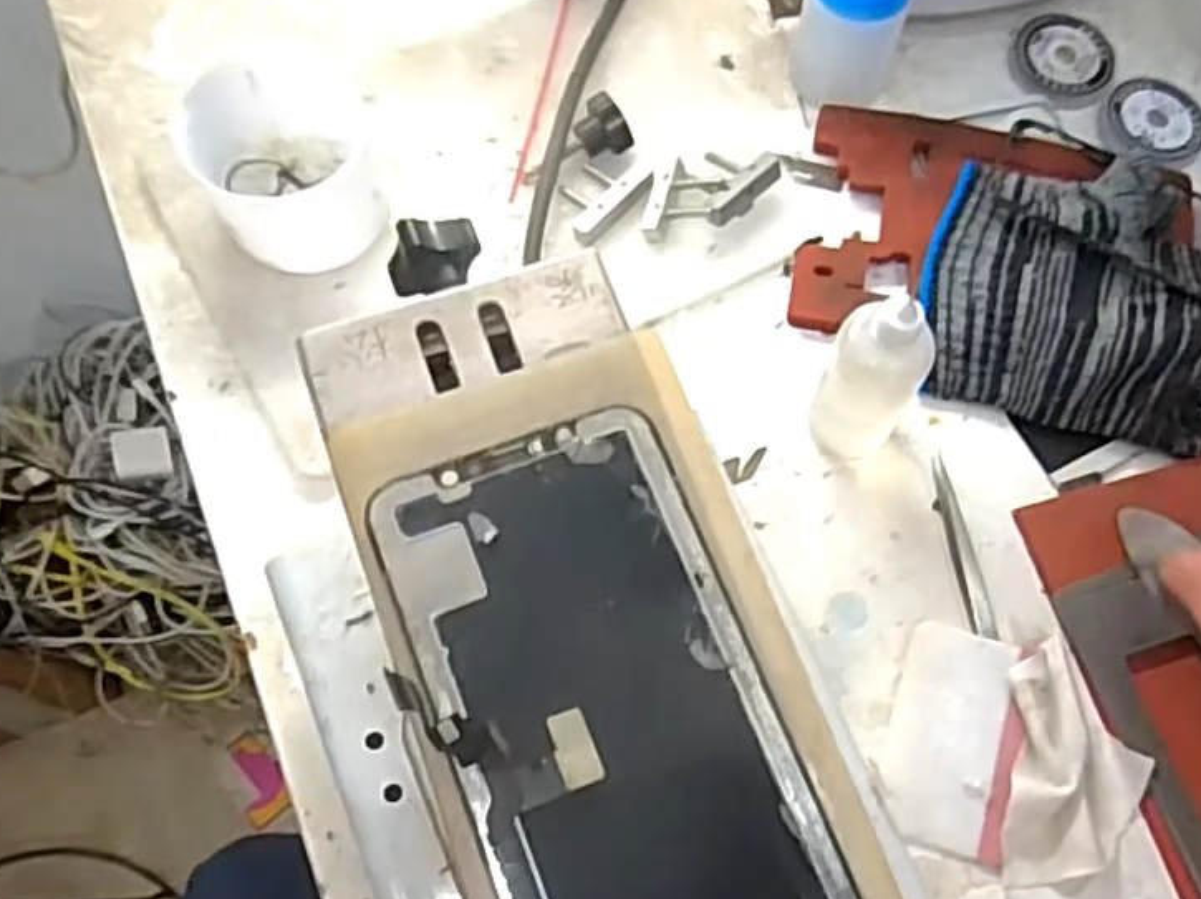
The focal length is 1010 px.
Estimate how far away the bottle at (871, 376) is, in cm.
36.8
